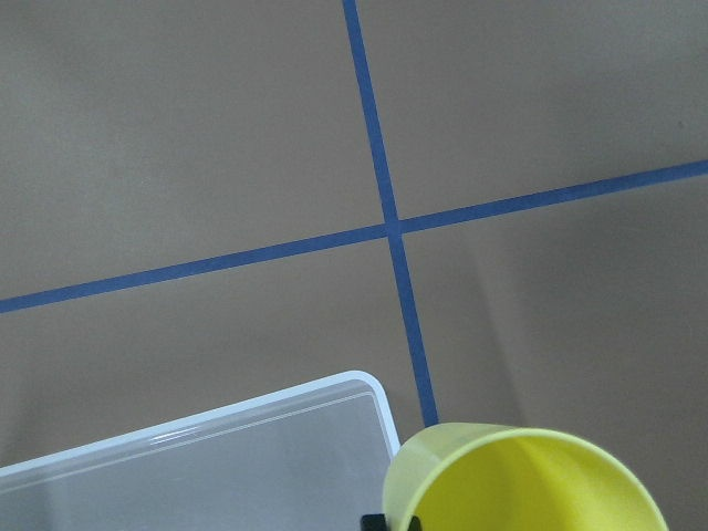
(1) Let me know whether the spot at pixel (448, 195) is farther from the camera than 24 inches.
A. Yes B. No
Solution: B.
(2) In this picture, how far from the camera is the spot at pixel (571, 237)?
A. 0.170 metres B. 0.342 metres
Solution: B.
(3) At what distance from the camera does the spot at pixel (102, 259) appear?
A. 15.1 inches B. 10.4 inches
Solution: A.
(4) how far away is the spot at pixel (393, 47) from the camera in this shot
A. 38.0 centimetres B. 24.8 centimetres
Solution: A.
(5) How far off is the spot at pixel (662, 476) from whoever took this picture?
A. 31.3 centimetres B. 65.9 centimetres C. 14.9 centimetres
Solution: A.
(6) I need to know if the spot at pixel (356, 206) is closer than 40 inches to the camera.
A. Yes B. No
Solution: A.
